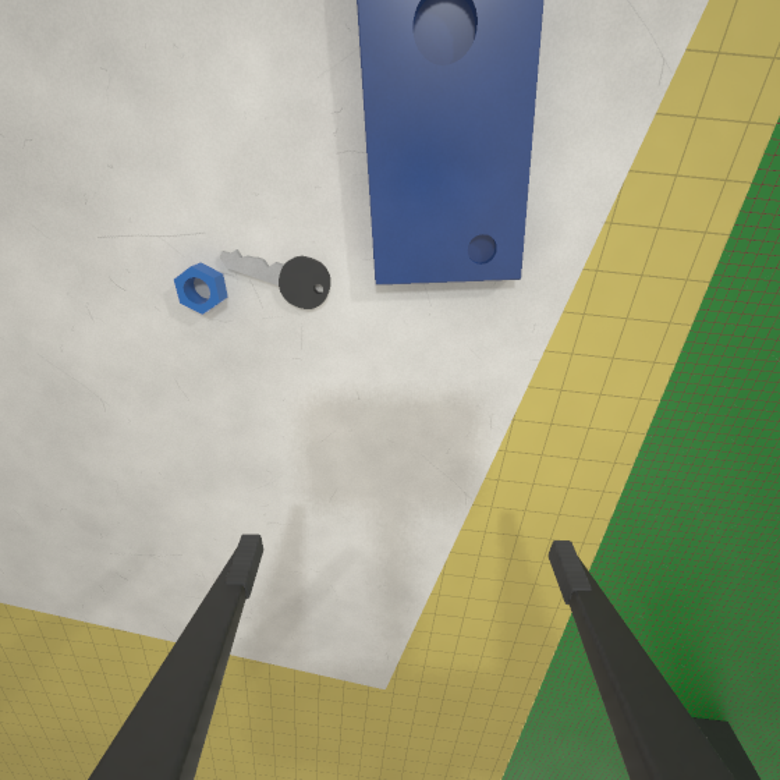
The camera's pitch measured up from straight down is 26 degrees.
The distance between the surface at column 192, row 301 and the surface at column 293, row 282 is 0.040m.
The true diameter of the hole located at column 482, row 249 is 0.010m.
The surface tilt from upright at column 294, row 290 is 90 degrees.
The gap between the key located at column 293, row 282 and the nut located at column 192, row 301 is 0.004m.
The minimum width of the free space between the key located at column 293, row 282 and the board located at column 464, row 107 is 0.018m.
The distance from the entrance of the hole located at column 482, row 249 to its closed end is 0.004m.
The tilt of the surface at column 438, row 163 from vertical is 90 degrees.
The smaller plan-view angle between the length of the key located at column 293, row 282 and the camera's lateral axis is 19 degrees.
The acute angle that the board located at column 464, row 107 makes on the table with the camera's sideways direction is 87 degrees.
